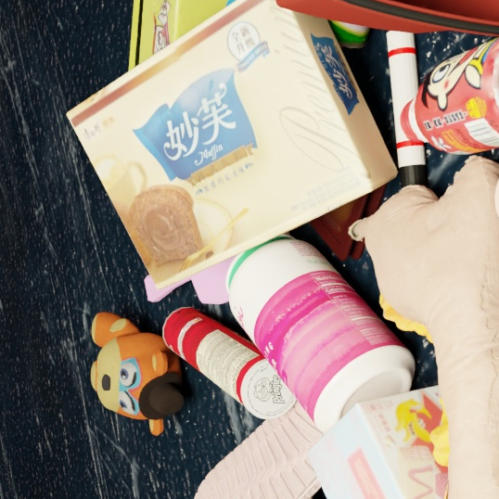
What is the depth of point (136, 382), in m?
0.91
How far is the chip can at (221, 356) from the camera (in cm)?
79.4
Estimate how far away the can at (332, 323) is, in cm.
66.6
